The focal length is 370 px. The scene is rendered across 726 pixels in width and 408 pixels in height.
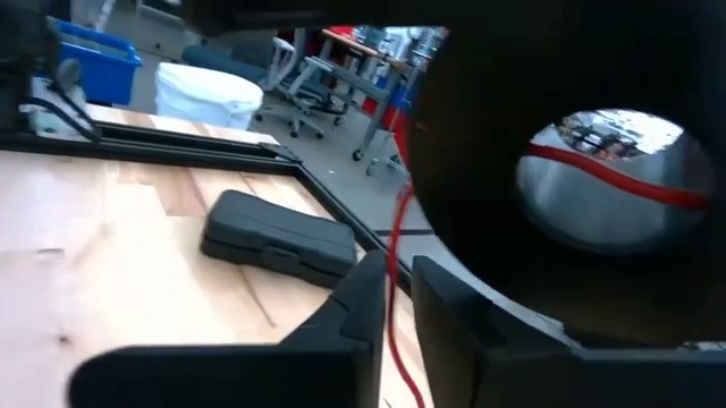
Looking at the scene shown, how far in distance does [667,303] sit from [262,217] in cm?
35.6

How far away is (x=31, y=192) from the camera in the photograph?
1.107 feet

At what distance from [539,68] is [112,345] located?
0.962 feet

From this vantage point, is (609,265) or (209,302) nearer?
(609,265)

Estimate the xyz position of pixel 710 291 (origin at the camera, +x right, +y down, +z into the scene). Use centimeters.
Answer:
(6.5, 1.6, 6.8)

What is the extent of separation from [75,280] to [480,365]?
1.059 feet

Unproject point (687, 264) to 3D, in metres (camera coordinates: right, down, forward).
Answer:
(0.062, 0.011, 0.069)

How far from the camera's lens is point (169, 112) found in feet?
4.783

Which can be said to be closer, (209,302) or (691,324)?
(691,324)

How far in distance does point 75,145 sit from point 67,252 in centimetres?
17.4

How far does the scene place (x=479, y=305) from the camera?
7.3 centimetres

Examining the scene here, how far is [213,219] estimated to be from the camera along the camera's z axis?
1.146ft

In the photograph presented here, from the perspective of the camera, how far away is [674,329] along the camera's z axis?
0.245ft

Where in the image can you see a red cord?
(394, 246)

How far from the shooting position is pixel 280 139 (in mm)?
3124

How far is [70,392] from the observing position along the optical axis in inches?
1.41

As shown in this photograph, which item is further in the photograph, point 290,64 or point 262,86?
point 290,64

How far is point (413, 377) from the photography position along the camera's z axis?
326 mm
